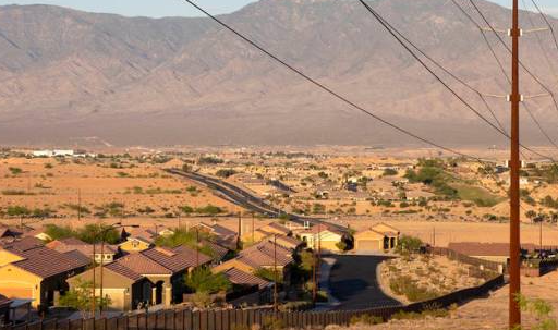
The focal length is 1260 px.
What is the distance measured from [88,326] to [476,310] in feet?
65.6

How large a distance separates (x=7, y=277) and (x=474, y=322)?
82.6 feet

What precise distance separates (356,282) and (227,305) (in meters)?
15.7

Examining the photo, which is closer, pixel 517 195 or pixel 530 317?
pixel 517 195

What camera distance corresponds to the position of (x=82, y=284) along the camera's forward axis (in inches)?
2365

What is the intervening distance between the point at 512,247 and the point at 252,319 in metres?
18.2

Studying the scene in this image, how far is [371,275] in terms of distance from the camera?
262 feet

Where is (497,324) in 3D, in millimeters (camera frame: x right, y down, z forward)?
(7450, 5427, 43455)

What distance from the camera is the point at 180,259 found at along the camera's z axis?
72.2m

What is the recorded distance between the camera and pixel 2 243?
76.8 m

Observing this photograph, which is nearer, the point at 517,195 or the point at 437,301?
the point at 517,195

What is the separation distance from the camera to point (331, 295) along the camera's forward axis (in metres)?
67.0

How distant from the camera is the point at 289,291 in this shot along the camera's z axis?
68334 millimetres

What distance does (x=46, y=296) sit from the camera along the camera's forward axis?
60.3 meters

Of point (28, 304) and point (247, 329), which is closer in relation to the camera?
point (247, 329)

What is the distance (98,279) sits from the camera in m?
60.1

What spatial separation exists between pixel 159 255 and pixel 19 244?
9.43 m

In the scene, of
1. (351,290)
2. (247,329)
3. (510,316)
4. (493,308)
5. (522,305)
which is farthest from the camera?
(351,290)

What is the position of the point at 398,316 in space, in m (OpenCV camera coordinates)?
(4.64, 5.90, 49.48)

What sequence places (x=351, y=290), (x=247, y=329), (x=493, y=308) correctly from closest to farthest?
(x=247, y=329)
(x=493, y=308)
(x=351, y=290)

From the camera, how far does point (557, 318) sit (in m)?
46.9

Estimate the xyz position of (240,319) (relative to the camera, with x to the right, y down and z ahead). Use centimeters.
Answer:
(-140, 558, 4569)

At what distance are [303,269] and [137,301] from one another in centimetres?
1668
